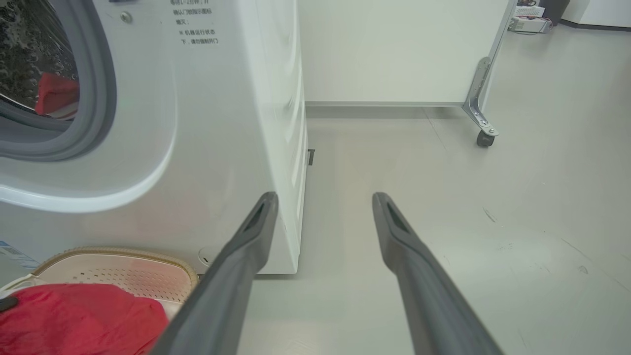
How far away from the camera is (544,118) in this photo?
845 millimetres

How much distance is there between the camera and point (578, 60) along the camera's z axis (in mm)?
1302

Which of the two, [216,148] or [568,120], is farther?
[568,120]

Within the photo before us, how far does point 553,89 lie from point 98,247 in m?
1.606

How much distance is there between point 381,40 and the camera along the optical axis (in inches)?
26.61

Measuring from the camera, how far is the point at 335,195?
0.601 m

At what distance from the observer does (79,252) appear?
347 mm

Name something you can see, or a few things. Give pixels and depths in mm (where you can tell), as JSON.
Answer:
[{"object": "red garment", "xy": [73, 316]}, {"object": "white washing machine", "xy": [221, 98], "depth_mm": 202}, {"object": "caster wheel", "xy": [485, 138], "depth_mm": 716}, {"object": "cream basket", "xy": [123, 263], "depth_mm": 356}]

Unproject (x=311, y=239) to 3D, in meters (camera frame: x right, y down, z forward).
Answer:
(-0.005, 0.134, 0.508)

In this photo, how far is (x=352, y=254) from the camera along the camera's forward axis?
1.578 ft

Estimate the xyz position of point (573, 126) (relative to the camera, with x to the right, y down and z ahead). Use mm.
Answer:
(909, -170, 806)

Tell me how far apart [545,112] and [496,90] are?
0.682 feet

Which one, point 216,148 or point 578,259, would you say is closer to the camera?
point 216,148

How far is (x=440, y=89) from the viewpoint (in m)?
0.771

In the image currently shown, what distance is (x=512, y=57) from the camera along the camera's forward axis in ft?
4.374

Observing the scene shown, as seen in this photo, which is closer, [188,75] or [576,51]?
[188,75]

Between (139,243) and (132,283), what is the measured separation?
9.8cm

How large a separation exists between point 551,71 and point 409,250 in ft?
5.631
